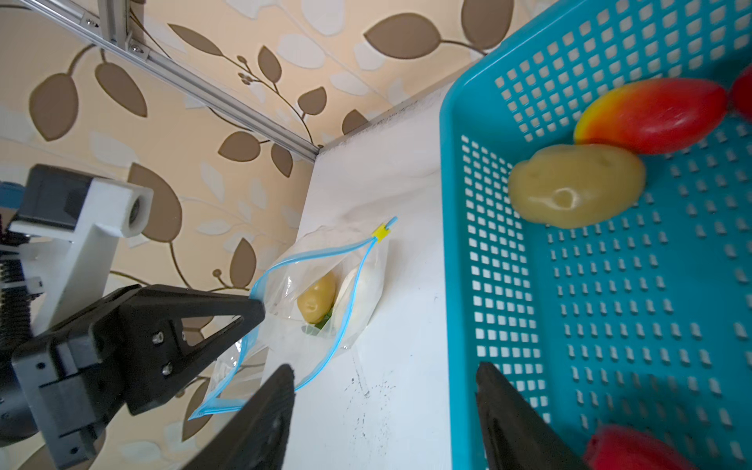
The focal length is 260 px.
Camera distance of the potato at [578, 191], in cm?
approx. 20.1 centimeters

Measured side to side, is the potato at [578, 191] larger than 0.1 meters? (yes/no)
no

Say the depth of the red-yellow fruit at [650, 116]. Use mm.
approx. 186 millimeters

